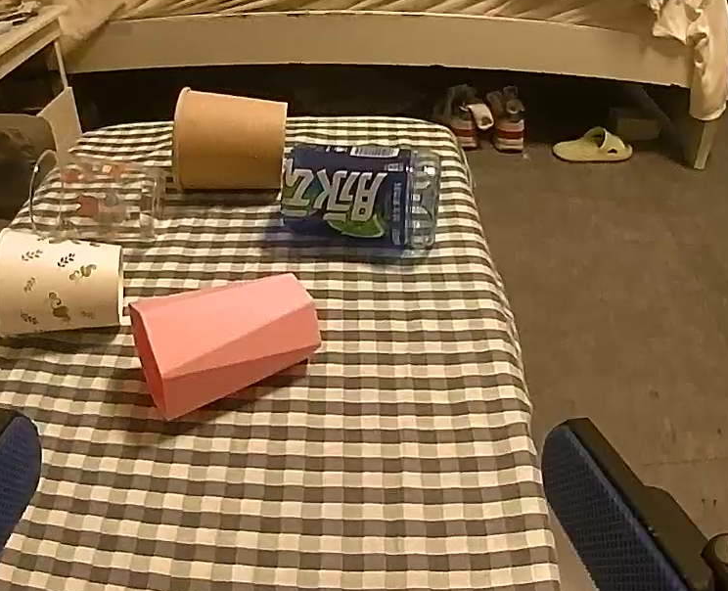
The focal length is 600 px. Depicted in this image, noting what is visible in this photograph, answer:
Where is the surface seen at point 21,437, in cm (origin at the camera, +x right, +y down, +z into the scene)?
(-6.1, 2.7, 9.4)

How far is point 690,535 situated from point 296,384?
28.6cm

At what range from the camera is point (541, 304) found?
1.164 metres

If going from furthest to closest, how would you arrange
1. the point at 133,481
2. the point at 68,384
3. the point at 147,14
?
the point at 147,14 > the point at 68,384 > the point at 133,481

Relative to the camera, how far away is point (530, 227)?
1.355 meters

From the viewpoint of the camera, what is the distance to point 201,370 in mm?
297

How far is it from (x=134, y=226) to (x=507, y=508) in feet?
1.133

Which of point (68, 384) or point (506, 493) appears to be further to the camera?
point (68, 384)

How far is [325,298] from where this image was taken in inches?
15.90

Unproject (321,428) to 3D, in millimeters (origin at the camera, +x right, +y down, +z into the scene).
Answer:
(-22, 73, 325)

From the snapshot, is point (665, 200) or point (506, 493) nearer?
point (506, 493)

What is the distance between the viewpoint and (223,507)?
0.286 meters

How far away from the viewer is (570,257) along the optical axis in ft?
4.173

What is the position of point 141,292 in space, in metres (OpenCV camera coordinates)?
(-0.155, -0.001, 0.403)

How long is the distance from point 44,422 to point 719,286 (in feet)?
4.407

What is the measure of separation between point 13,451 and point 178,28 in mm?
1511

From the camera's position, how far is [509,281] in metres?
1.216

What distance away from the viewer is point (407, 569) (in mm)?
263

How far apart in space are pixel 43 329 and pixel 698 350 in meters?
1.132

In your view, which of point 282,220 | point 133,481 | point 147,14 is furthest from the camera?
point 147,14

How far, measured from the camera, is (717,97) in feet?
4.559

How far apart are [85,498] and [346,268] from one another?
236 mm

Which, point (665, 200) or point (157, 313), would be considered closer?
point (157, 313)
